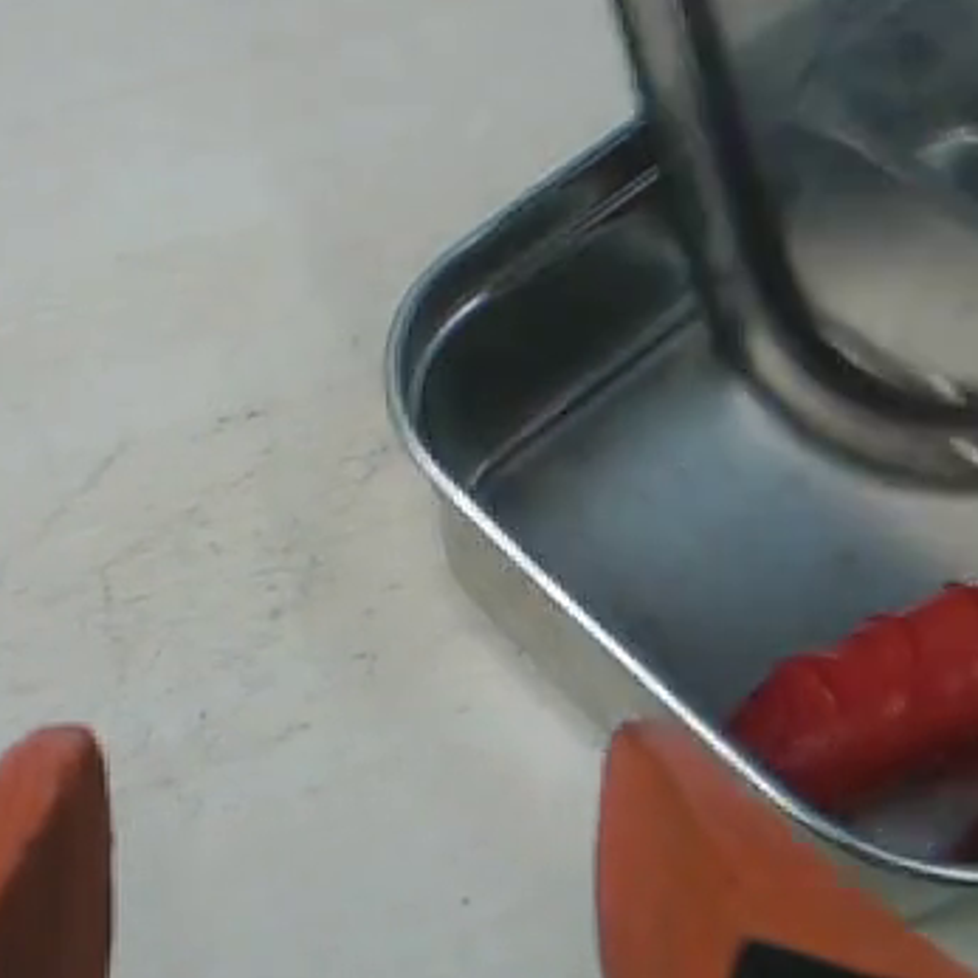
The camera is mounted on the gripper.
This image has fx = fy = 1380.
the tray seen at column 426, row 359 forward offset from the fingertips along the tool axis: 16 centimetres
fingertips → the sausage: 17 centimetres
